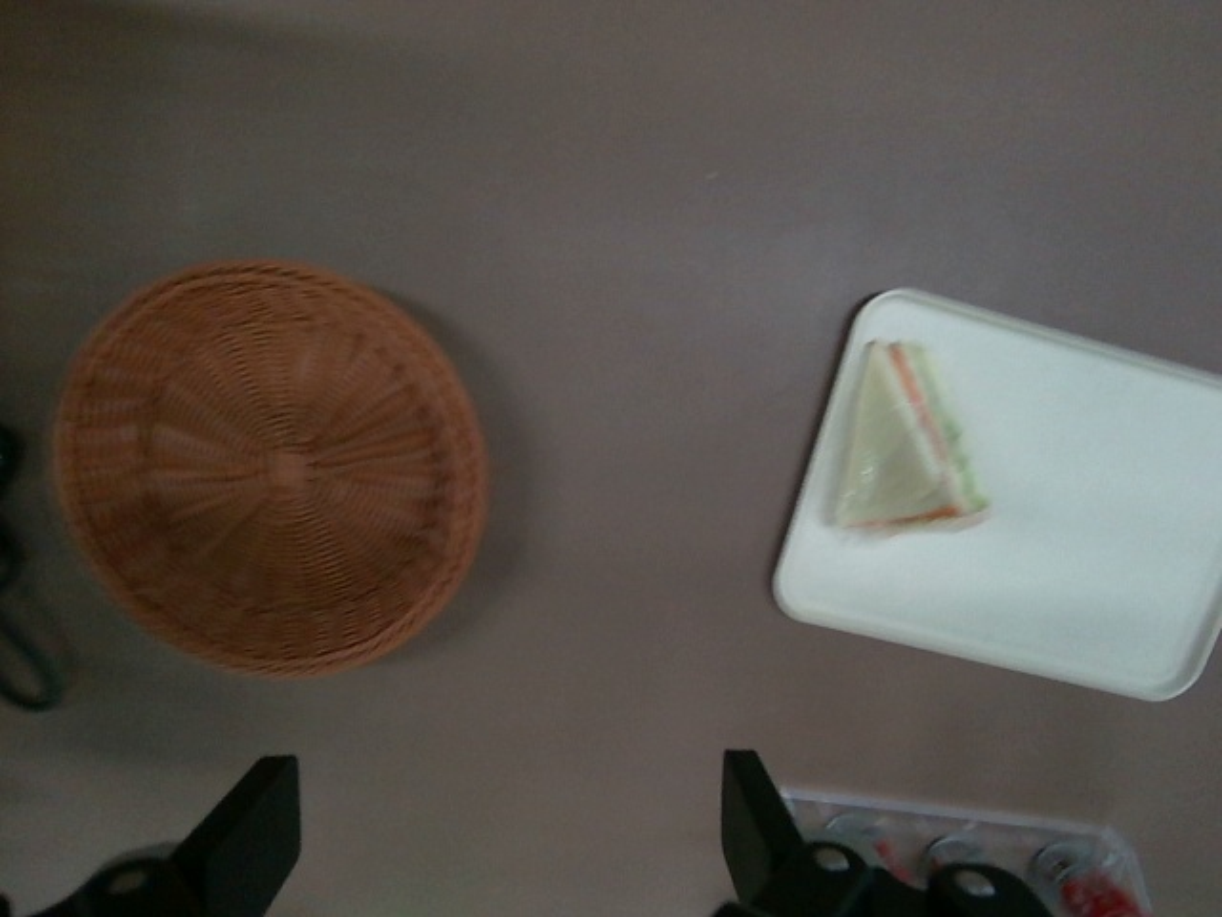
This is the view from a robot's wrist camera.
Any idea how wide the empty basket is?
11.4 inches

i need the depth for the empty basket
21.5 inches

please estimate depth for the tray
23.5 inches

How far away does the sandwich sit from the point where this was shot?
22.5 inches

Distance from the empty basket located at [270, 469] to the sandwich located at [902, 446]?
18.8 inches

